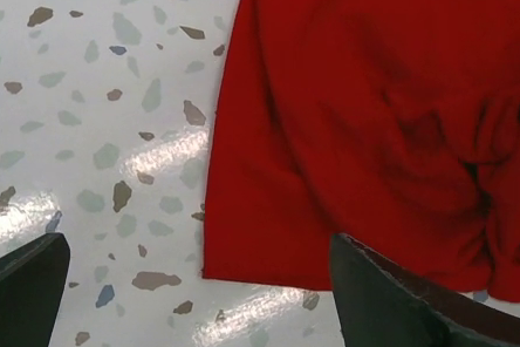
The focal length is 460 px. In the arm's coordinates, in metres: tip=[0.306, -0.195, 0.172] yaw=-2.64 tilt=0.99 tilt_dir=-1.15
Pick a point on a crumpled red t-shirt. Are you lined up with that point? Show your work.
Crumpled red t-shirt: at (367, 104)
Spot straight below the gripper: (177, 238)
Gap right in the picture: about 0.123 m
Gap up in the picture: about 0.088 m
Picture right, in the arm's axes = (cos(yaw), sin(yaw)) = (cos(-2.64), sin(-2.64)) = (-0.877, -0.481)
Picture up, in the arm's axes = (-sin(yaw), cos(yaw)) = (0.481, -0.877)
Move = gap right * picture right + gap up * picture up = 0.123 * (-0.877, -0.481) + 0.088 * (0.481, -0.877) = (-0.066, -0.136) m
New position = tip + move = (0.306, -0.195) + (-0.066, -0.136) = (0.240, -0.331) m
Length of the move = sqrt((-0.066)^2 + (-0.136)^2) = 0.151 m
Lined up (within 0.02 m)? 0.151 >= 0.02, so no
